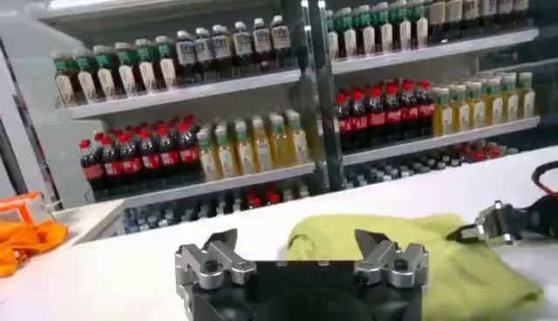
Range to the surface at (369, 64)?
Maybe 43.2 inches.
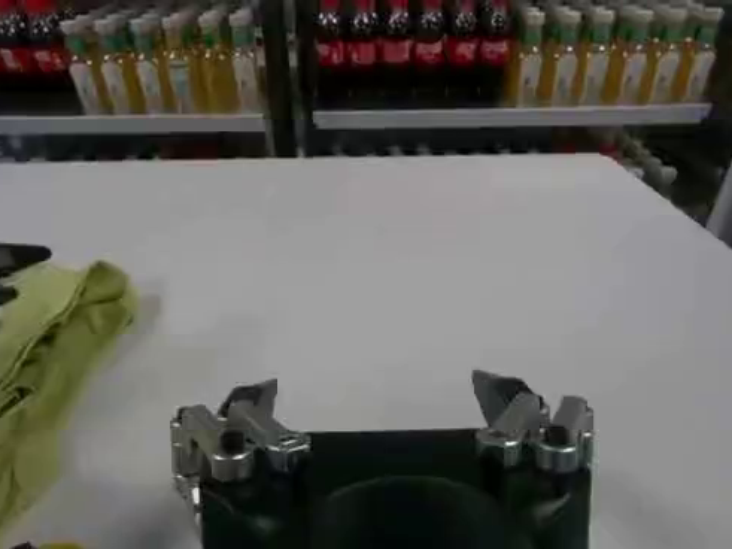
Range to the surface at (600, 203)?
Maybe 21.5 inches.
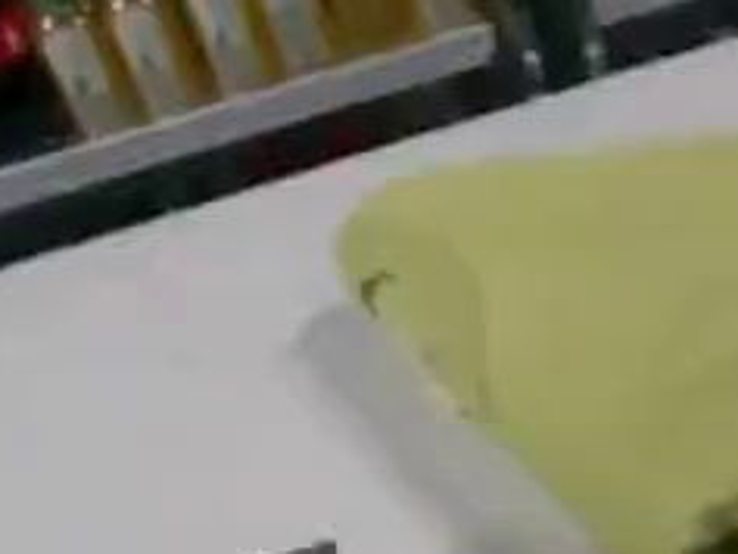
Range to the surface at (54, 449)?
Maybe 15.2 inches.
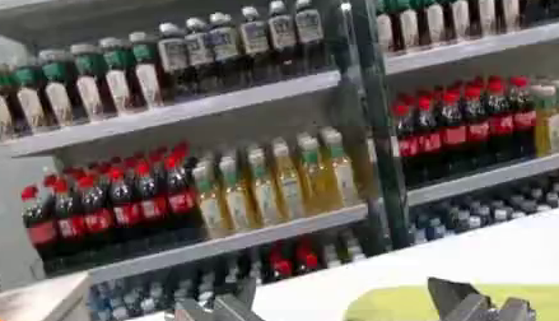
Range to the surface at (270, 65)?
Maybe 44.9 inches.
